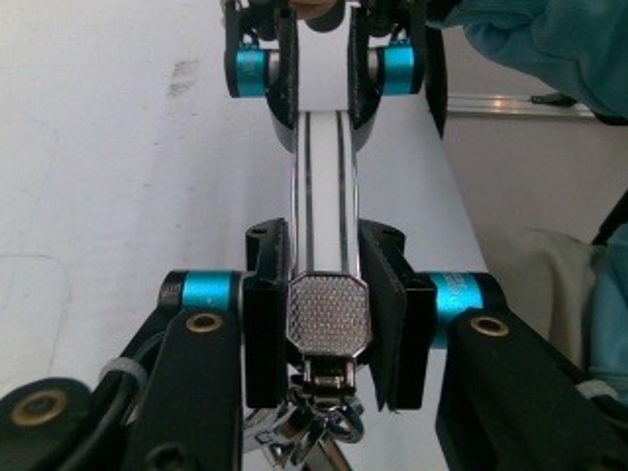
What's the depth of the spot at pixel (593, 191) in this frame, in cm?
108.4 cm
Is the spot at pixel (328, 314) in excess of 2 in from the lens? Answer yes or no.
yes
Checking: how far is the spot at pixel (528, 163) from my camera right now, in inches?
44.3 in
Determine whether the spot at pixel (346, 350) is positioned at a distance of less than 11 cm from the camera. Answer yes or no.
yes
